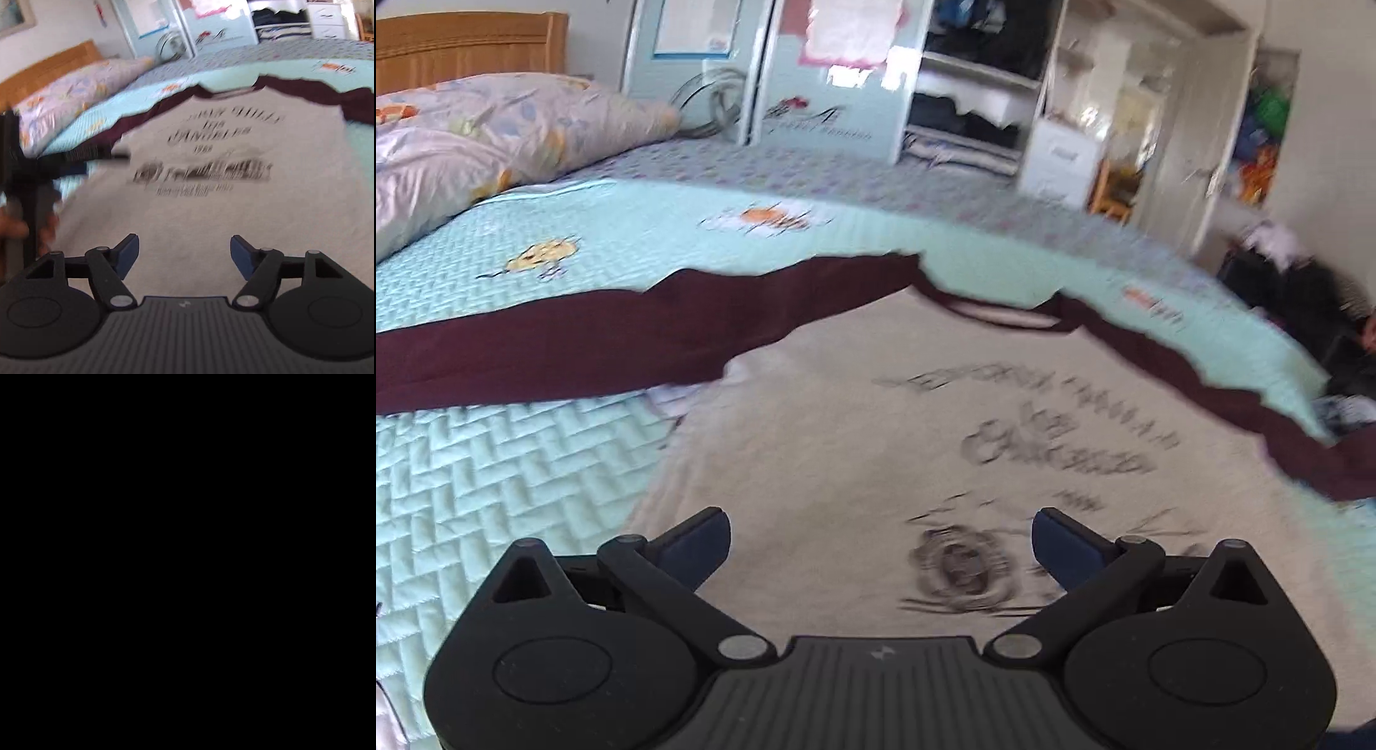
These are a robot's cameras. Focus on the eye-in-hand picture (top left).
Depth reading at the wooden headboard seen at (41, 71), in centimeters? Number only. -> 114.2
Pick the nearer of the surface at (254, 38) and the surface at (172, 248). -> surface at (172, 248)
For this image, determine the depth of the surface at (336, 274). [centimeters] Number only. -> 6.3
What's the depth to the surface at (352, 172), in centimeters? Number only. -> 16.7
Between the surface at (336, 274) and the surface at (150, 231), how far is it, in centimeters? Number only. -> 17.9
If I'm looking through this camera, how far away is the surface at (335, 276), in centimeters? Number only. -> 6.3
